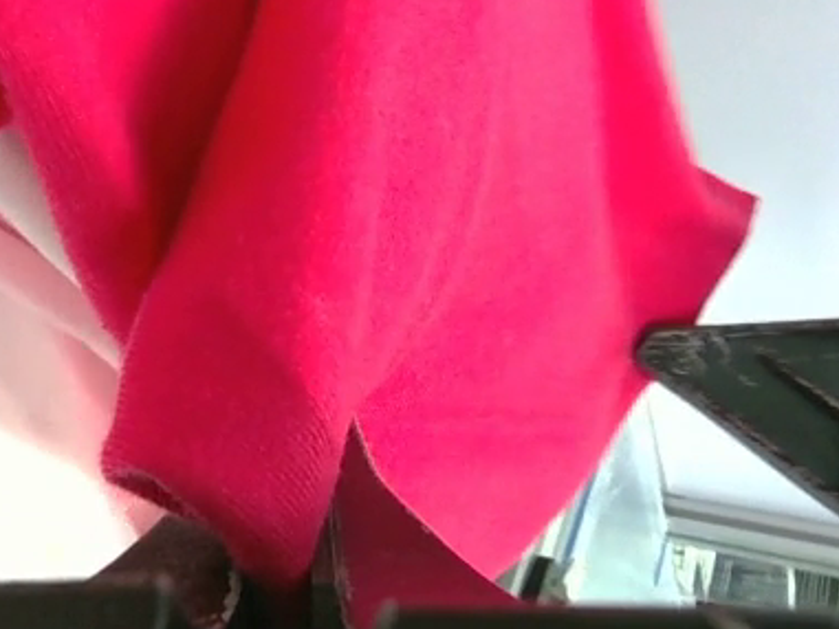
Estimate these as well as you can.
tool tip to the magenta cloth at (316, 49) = 0.062 m
